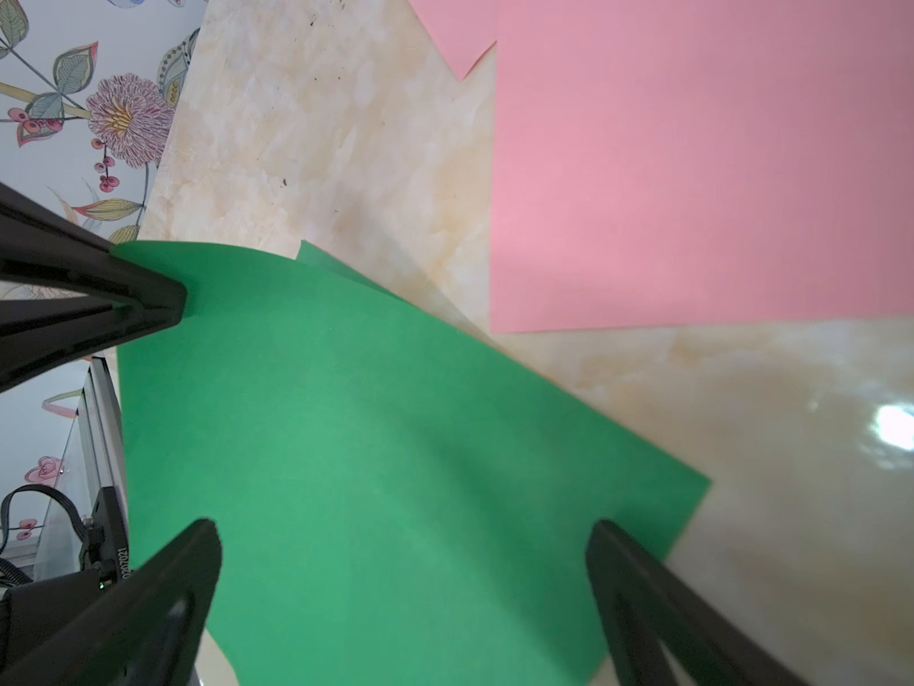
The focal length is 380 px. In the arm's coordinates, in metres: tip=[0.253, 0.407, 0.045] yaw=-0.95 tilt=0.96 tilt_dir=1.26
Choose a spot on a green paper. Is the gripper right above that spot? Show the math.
Green paper: at (402, 477)
Going straight down, the gripper lands at: (457, 532)
Error right in the picture ~ -0.020 m
Error up in the picture ~ 0.013 m
Picture right, in the arm's axes = (cos(yaw), sin(yaw)) = (cos(-0.95), sin(-0.95)) = (0.582, -0.813)
Picture up, in the arm's axes = (-sin(yaw), cos(yaw)) = (0.813, 0.582)
Move = error right * picture right + error up * picture up = -0.020 * (0.582, -0.813) + 0.013 * (0.813, 0.582) = (-0.001, 0.024) m
Target = tip + move = (0.253, 0.407) + (-0.001, 0.024) = (0.252, 0.431) m
Length of the move = sqrt((-0.001)**2 + 0.024**2) = 0.024 m
Lined up (within 0.02 m)? 0.024 >= 0.02, so no
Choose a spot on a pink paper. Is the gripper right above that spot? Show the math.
Pink paper: at (730, 167)
Going straight down, the gripper lands at: (457, 532)
Error right in the picture ~ 0.075 m
Error up in the picture ~ 0.083 m
Picture right, in the arm's axes = (cos(yaw), sin(yaw)) = (cos(-0.95), sin(-0.95)) = (0.582, -0.813)
Picture up, in the arm's axes = (-sin(yaw), cos(yaw)) = (0.813, 0.582)
Move = error right * picture right + error up * picture up = 0.075 * (0.582, -0.813) + 0.083 * (0.813, 0.582) = (0.111, -0.013) m
Target = tip + move = (0.253, 0.407) + (0.111, -0.013) = (0.364, 0.394) m
Length of the move = sqrt(0.111**2 + (-0.013)**2) = 0.112 m
Lined up (within 0.02 m)? 0.112 >= 0.02, so no
